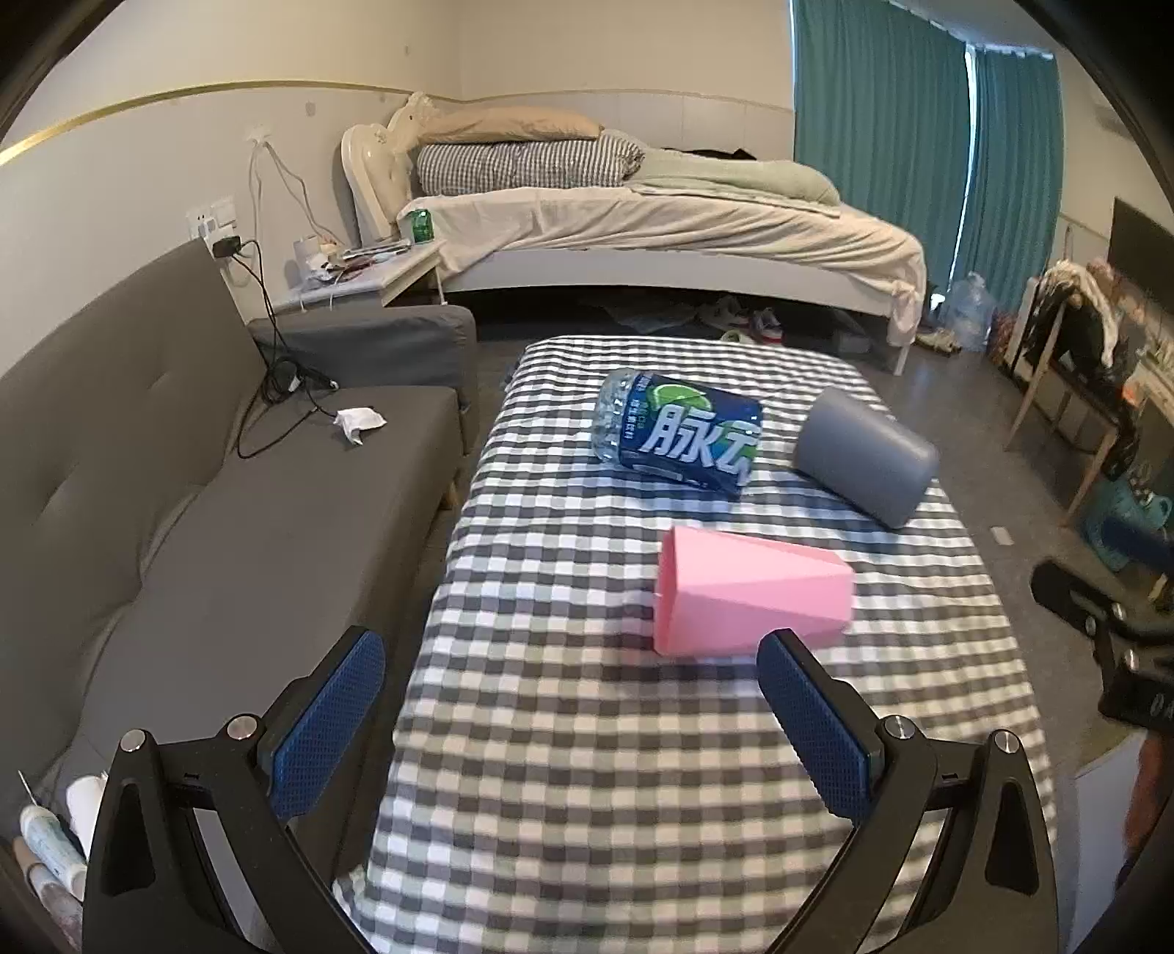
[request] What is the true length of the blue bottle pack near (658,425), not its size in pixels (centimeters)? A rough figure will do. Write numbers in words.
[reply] Eleven centimetres.
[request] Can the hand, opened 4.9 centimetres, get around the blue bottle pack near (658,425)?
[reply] No.
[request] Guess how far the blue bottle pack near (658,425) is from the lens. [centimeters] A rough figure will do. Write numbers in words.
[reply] Twenty-eight centimetres.
